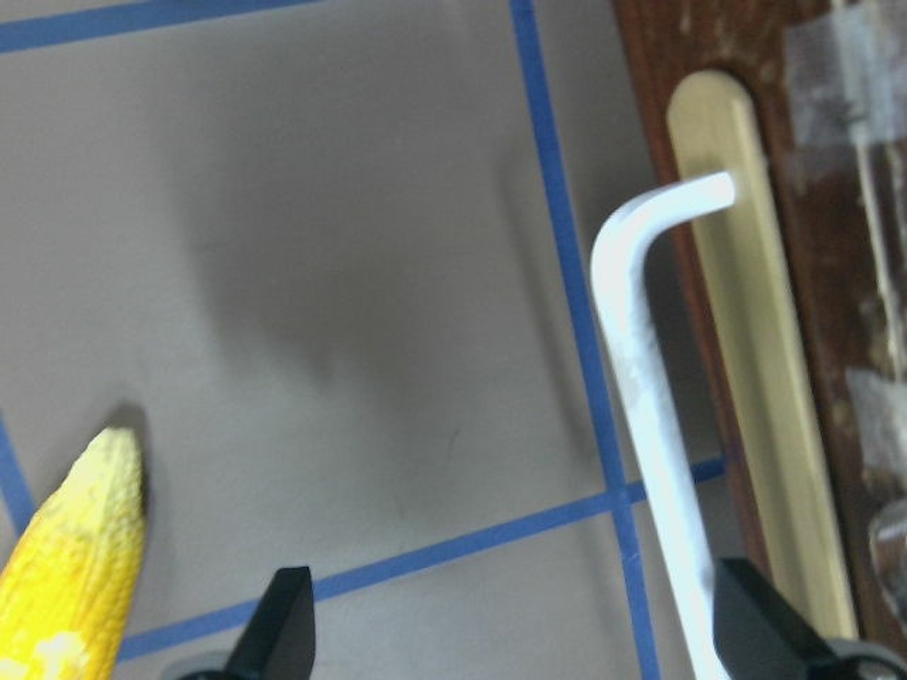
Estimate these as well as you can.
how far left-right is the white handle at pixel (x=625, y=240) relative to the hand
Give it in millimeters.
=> 24 millimeters right.
